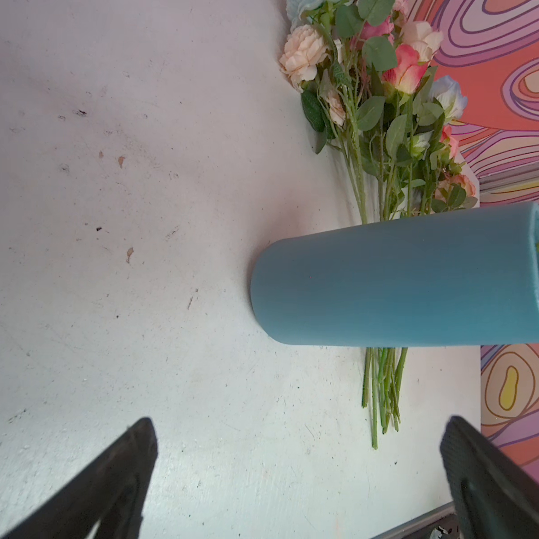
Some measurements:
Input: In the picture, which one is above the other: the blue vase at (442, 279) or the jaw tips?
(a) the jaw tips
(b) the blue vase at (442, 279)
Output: (b) the blue vase at (442, 279)
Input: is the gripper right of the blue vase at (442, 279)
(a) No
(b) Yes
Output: (a) No
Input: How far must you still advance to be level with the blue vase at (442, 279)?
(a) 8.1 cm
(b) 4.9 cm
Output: (a) 8.1 cm
